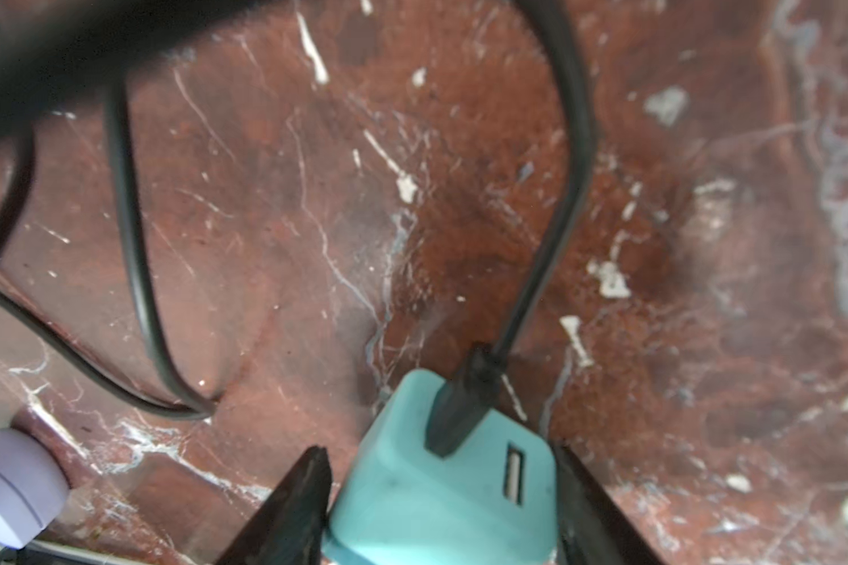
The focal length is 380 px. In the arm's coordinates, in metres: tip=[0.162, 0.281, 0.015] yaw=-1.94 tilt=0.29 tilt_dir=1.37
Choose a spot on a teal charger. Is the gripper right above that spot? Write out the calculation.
Teal charger: at (433, 510)
Spot straight below the gripper: (437, 463)
Gap right in the image ≈ 0.005 m
Gap up in the image ≈ 0.013 m (as if seen from straight overhead; perspective puts the point's pixel below the landing spot)
Image right, in the arm's axes = (cos(yaw), sin(yaw)) = (cos(-1.94), sin(-1.94)) = (-0.361, -0.933)
Image up, in the arm's axes = (-sin(yaw), cos(yaw)) = (0.933, -0.361)
Move = gap right × image right + gap up × image up = 0.005 × (-0.361, -0.933) + 0.013 × (0.933, -0.361) = (0.010, -0.009) m
Target = tip + move = (0.162, 0.281) + (0.010, -0.009) = (0.172, 0.272) m
Distance to move = √(0.010² + (-0.009)²) = 0.013 m
Lined up (within 0.02 m)? 0.013 < 0.02, so yes
